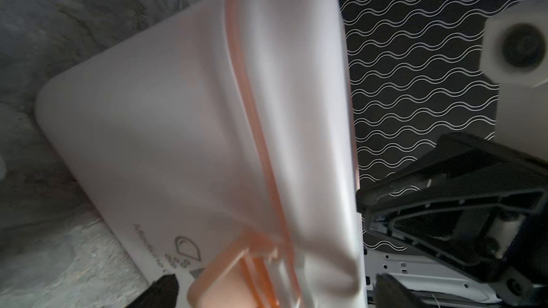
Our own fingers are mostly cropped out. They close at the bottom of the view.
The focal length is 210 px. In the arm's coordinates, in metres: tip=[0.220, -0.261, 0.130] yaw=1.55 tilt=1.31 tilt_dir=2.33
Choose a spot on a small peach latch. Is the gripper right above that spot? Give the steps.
Small peach latch: at (233, 302)
Where the gripper would land: (258, 285)
Offset right in the image ≈ -0.010 m
Offset up in the image ≈ -0.005 m
Image right, in the arm's axes = (cos(yaw), sin(yaw)) = (cos(1.55), sin(1.55)) = (0.021, 1.000)
Image up, in the arm's axes = (-sin(yaw), cos(yaw)) = (-1.000, 0.021)
Move = offset right × image right + offset up × image up = -0.010 × (0.021, 1.000) + (-0.005) × (-1.000, 0.021) = (0.005, -0.010) m
Target = tip + move = (0.220, -0.261) + (0.005, -0.010) = (0.225, -0.271) m
Length of the move = √(0.005² + (-0.010)²) = 0.011 m
Lined up (within 0.02 m)? 0.011 < 0.02, so yes
